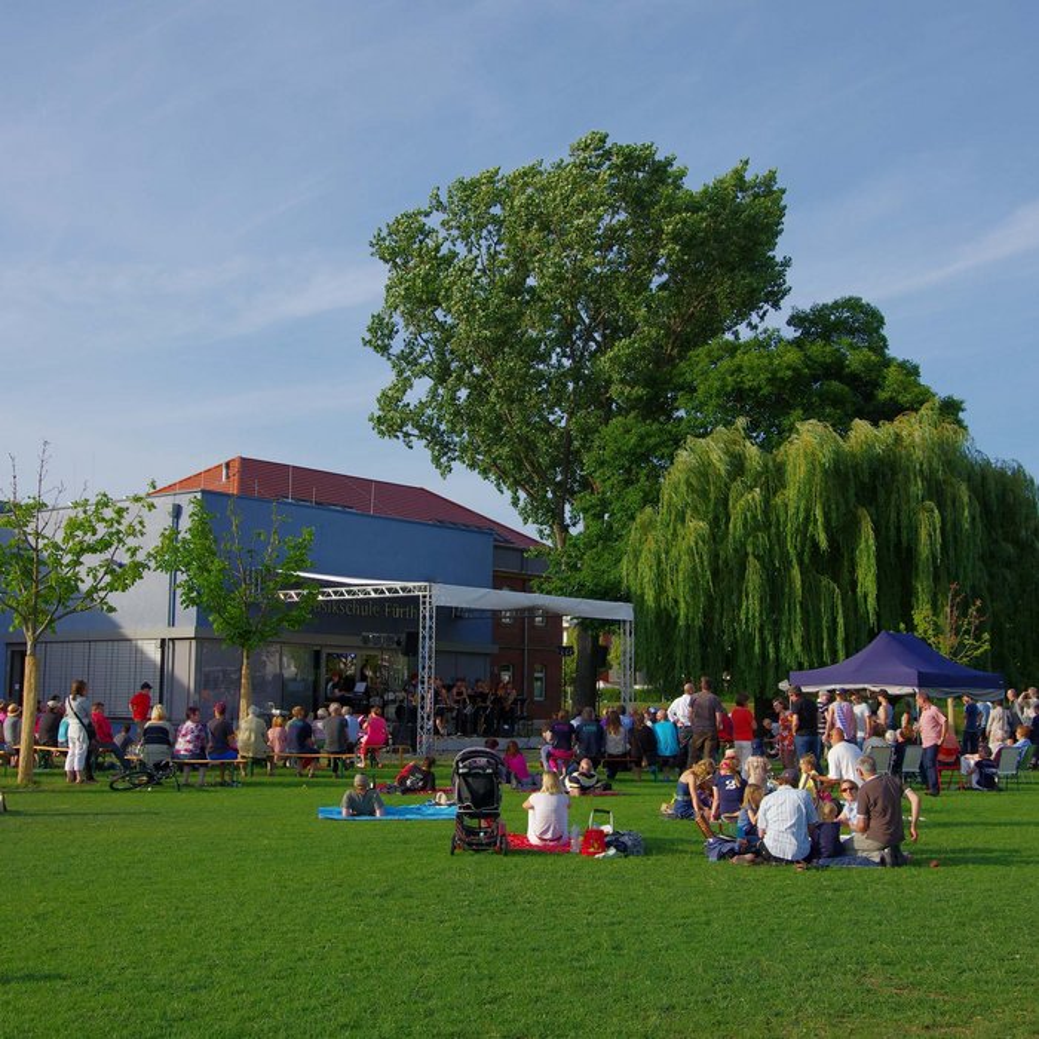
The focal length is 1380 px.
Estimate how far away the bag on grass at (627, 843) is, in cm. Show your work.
Opposite edges: (606, 843), (644, 843)
True span ~ 38.1 cm
Apparent span = 644 - 606 = 38 px
Depth = focal length * true span / apparent span = 1380 * 38.1 / 38 = 1383.6 cm
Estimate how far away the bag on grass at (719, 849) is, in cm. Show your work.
Opposite edges: (703, 849), (739, 849)
True span ~ 34.2 cm
Apparent span = 739 - 703 = 36 px
Depth = focal length * true span / apparent span = 1380 * 34.2 / 36 = 1311.0 cm
